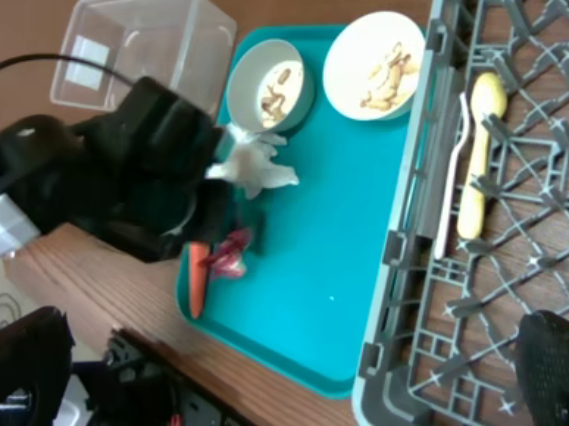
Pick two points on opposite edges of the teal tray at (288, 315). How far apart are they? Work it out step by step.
Actual span ≈ 41.5 cm
Edges: (259, 361), (331, 25)
Apparent span = √((331 − 259)² + (361 − 25)²) = 344 px
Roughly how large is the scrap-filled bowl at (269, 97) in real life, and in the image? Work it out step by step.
Actual span ≈ 11.6 cm
Edges: (270, 40), (270, 131)
Apparent span = 131 − 40 = 91 px
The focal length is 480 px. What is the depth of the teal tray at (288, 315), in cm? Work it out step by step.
Depth = focal length × actual span / apparent span = 480 × 41.5 / 344 = 57.9 cm
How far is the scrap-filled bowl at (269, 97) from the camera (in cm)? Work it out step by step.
Depth = focal length × actual span / apparent span = 480 × 11.6 / 91 = 61.2 cm
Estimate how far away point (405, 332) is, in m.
0.440
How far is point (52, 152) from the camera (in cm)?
33.3
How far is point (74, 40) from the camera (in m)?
0.816
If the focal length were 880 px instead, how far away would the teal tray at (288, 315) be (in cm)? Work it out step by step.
Depth = focal length × actual span / apparent span = 880 × 41.5 / 344 = 106.2 cm
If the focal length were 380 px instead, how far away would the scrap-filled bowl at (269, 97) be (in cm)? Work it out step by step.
Depth = focal length × actual span / apparent span = 380 × 11.6 / 91 = 48.4 cm
